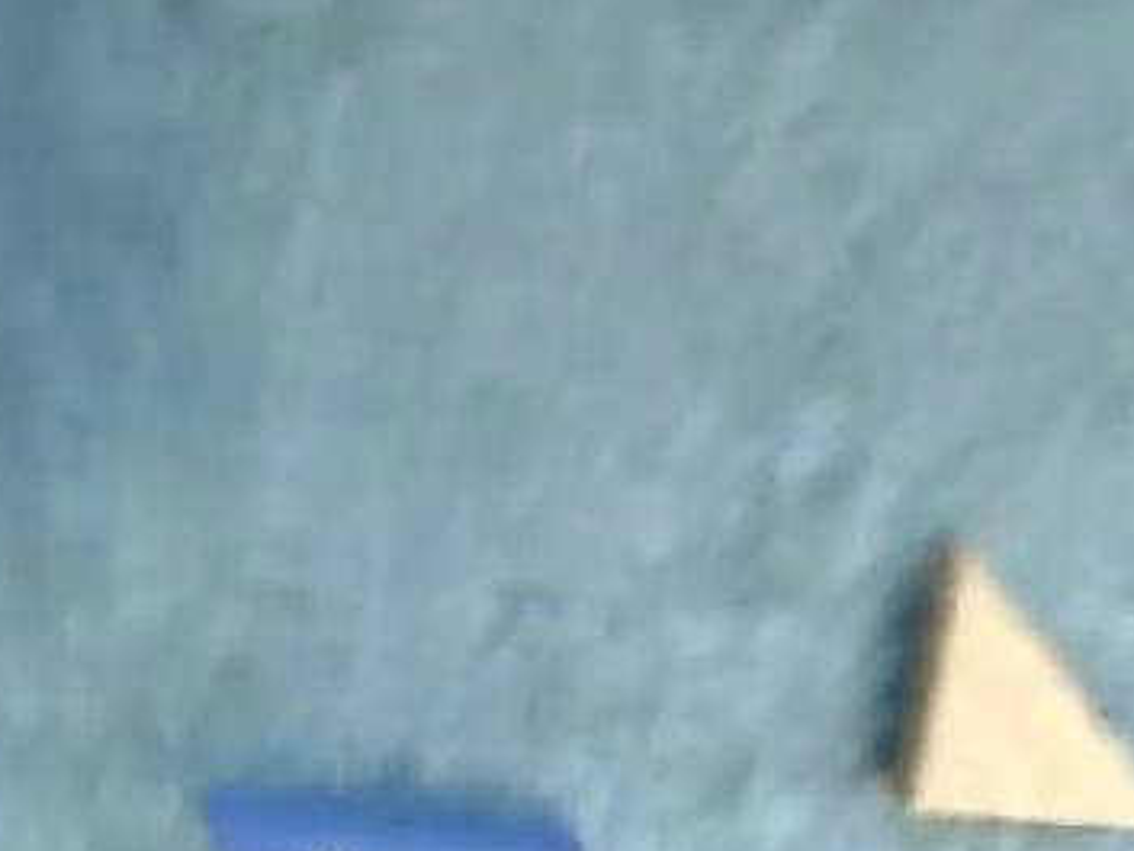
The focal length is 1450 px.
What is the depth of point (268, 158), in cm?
16.4
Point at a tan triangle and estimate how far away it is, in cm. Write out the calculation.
Pixel: (1010, 746)
Endpoints: (910, 802), (1073, 682)
Apparent span = √((1073 − 910)² + (802 − 682)²) = 202 px
True span ≈ 2.4 cm
Distance from the camera = focal length × true span ÷ apparent span = 1450 × 2.4 ÷ 202 = 17.2 cm
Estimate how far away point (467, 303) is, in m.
0.17
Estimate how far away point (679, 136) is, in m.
0.17
